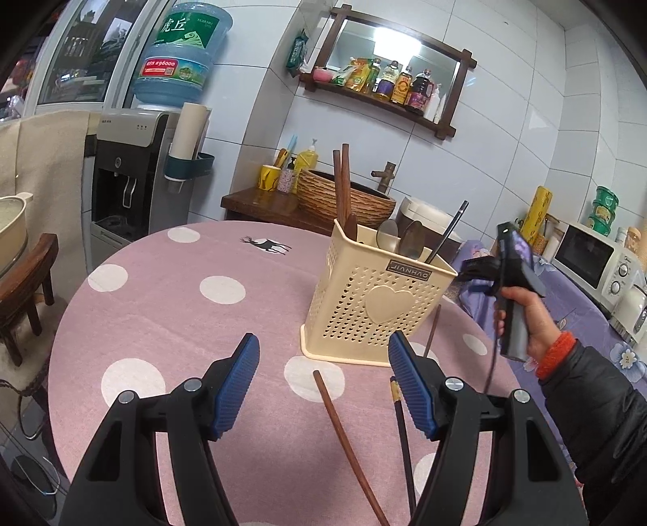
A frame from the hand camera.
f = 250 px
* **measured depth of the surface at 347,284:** 24.2 centimetres
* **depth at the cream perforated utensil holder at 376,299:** 24.9 centimetres
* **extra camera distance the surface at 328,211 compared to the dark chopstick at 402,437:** 58.8 centimetres
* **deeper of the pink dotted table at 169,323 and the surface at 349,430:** the pink dotted table at 169,323
